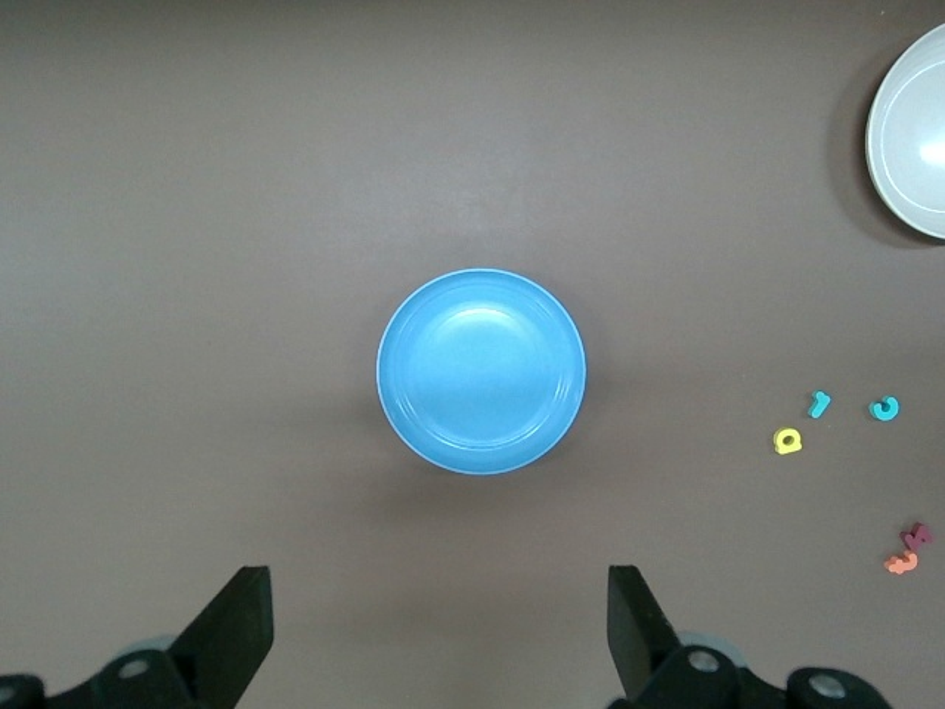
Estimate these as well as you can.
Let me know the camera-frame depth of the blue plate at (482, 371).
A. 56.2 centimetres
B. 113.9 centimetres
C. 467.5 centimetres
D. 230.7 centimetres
A. 56.2 centimetres
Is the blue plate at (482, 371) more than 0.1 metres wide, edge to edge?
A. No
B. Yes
B. Yes
